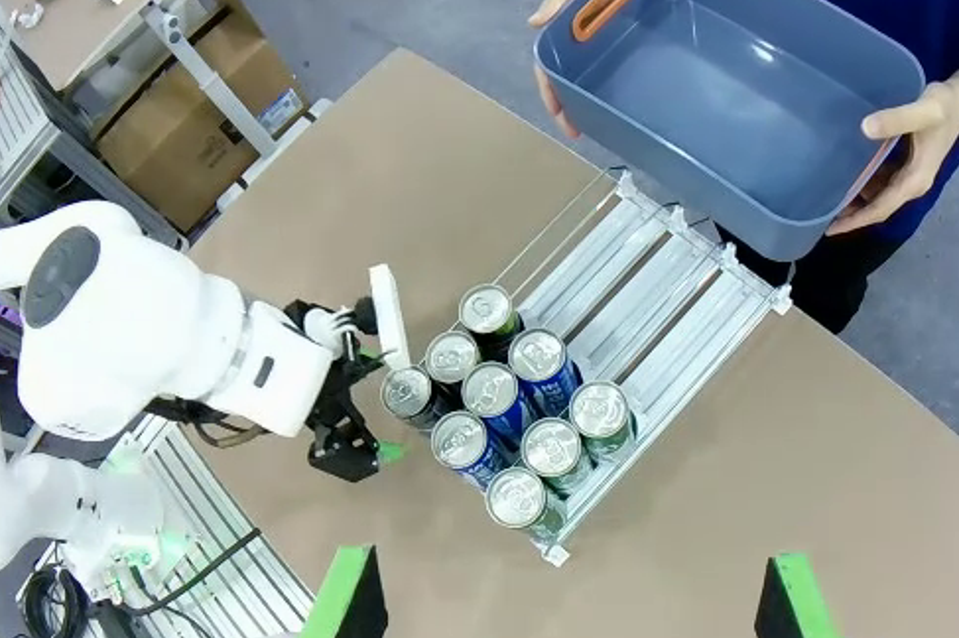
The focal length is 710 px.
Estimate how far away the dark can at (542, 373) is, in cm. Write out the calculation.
True span ≈ 4.5 cm
Edges: (525, 385), (567, 357)
Span in pixels = √((567 - 525)² + (385 - 357)²) = 50 px
Distance = focal length × true span / span in pixels = 710 × 4.5 / 50 = 63.9 cm
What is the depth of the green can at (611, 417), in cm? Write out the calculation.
True span ≈ 4.5 cm
Edges: (582, 432), (630, 408)
Span in pixels = √((630 - 582)² + (432 - 408)²) = 54 px
Distance = focal length × true span / span in pixels = 710 × 4.5 / 54 = 59.2 cm
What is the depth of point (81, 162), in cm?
148.6
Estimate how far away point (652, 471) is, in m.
0.723
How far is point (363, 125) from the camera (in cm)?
93.0
